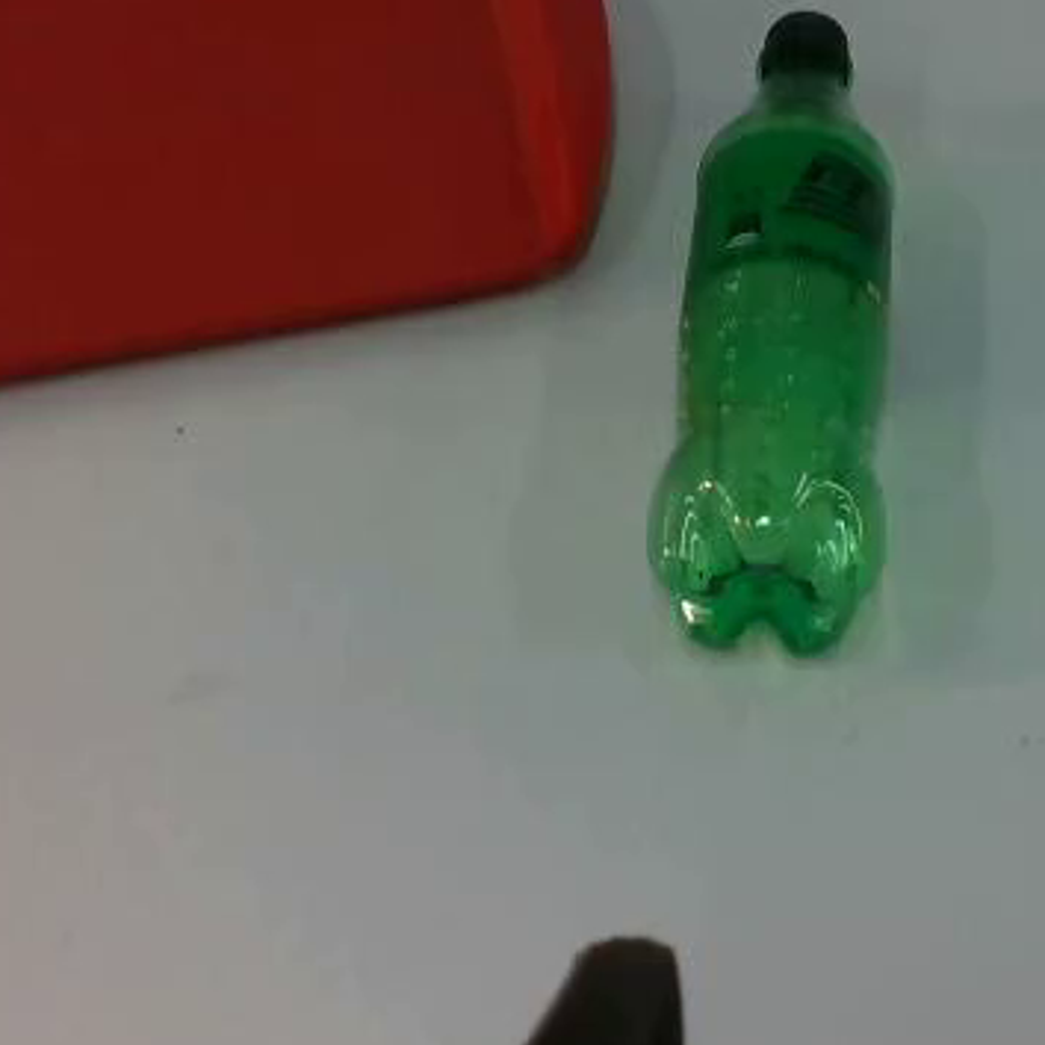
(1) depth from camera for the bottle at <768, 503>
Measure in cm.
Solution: about 45.4 centimeters
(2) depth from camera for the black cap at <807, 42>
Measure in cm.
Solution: about 59.4 centimeters
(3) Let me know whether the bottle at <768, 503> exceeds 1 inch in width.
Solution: yes
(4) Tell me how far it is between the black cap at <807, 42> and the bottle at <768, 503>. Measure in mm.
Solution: about 211 millimeters
